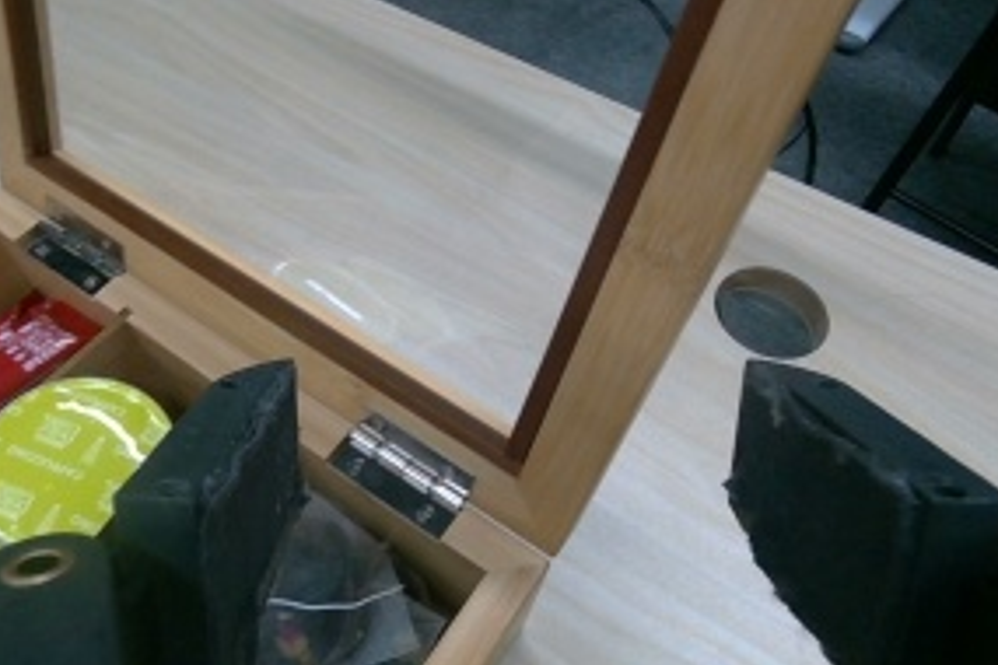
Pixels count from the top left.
Width-wise, the hinge at (386, 460) comes in at 0.7 inches.
The overall length of the hinge at (386, 460) works out to 1.5 inches.
